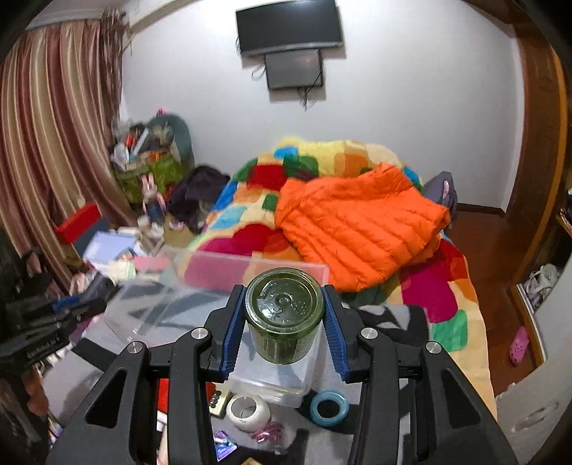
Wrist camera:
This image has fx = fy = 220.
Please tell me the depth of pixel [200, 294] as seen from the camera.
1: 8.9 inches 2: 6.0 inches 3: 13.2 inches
3
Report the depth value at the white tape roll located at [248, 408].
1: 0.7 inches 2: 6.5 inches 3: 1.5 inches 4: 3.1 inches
2
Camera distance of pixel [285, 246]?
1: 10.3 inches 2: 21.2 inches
2
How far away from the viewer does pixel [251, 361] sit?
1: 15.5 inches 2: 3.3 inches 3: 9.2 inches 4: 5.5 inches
3
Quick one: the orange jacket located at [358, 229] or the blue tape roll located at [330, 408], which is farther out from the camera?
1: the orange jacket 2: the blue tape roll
1
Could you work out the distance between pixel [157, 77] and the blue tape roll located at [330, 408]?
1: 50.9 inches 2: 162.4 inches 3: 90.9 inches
3
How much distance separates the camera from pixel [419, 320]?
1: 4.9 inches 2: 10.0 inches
2
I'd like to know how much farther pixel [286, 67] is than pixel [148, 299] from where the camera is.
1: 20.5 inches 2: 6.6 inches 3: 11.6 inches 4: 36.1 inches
4
